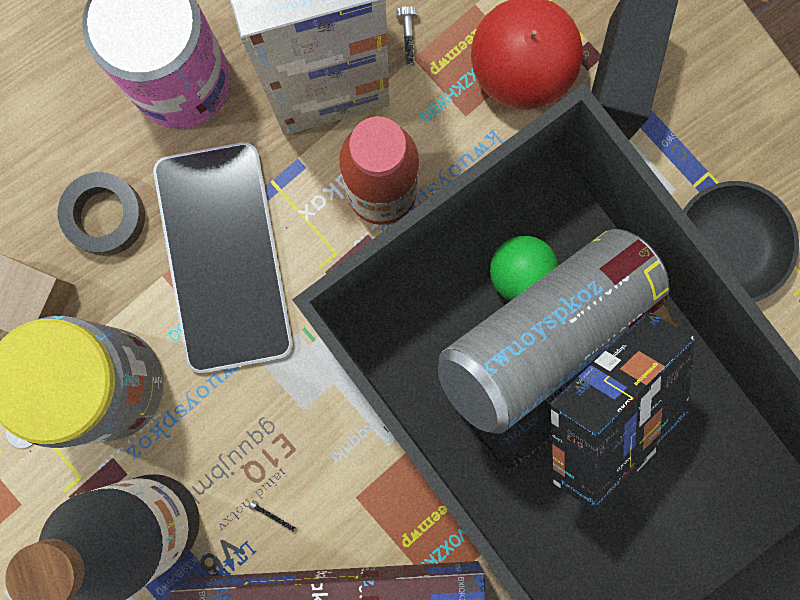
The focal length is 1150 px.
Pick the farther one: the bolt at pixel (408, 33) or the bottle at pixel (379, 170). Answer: bolt
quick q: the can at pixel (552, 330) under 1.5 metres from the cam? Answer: yes
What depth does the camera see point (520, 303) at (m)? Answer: 0.613
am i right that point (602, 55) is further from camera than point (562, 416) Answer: yes
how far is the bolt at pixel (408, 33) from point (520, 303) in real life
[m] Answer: 0.231
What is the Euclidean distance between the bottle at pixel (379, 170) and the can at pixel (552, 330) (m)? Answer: 0.125
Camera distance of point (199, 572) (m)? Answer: 0.732
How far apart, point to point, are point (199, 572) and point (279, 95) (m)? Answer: 0.304
